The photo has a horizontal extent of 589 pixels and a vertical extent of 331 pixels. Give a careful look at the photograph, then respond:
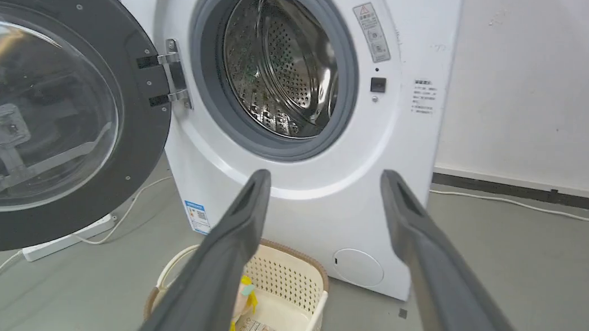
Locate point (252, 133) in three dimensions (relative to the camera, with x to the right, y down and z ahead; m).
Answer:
(-0.090, -0.070, 0.608)

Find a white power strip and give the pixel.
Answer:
[66, 238]

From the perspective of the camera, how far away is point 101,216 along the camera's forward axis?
56.7cm

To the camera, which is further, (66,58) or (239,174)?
(239,174)

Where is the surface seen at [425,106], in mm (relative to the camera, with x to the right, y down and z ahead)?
(180, -83, 370)

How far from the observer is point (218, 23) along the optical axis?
528 mm

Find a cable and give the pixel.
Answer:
(556, 212)

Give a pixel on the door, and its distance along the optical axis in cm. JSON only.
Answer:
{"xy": [33, 114], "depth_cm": 44.0}

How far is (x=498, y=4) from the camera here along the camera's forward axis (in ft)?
2.197

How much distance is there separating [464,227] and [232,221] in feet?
2.909

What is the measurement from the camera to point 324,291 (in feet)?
1.582

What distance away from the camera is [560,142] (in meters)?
0.741

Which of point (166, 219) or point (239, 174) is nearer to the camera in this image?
point (239, 174)

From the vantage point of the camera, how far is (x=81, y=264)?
0.816 meters

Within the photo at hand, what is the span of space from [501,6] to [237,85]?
0.715 m

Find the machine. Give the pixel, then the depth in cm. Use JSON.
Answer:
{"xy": [404, 35], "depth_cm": 34.3}

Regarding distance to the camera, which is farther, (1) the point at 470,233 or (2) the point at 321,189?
(1) the point at 470,233

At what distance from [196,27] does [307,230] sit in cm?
45.2

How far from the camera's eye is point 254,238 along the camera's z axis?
0.093 m

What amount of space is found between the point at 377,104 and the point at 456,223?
1.946 ft

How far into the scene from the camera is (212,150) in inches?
25.52
